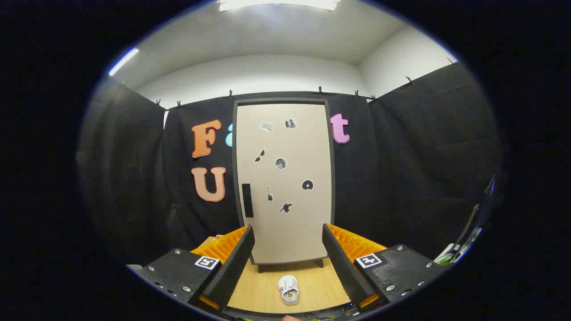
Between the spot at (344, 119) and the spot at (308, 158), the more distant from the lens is the spot at (344, 119).
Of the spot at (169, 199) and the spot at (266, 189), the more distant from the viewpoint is the spot at (169, 199).
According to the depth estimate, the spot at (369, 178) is 106.3 cm from the camera.
